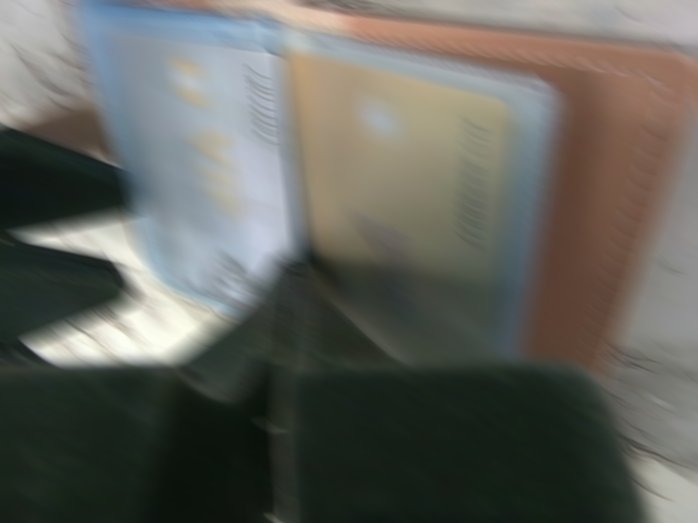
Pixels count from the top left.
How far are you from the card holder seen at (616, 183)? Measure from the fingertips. 9 cm
